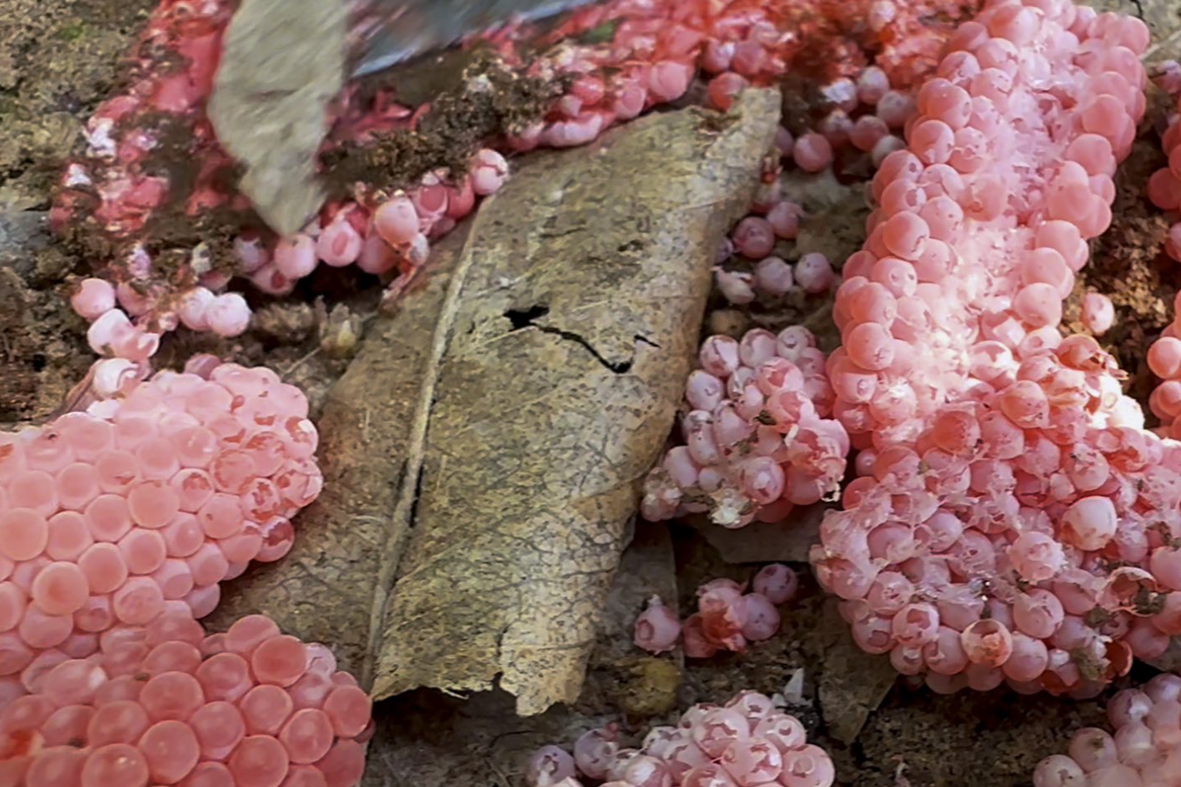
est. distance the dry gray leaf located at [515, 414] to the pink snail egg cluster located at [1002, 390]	3 centimetres
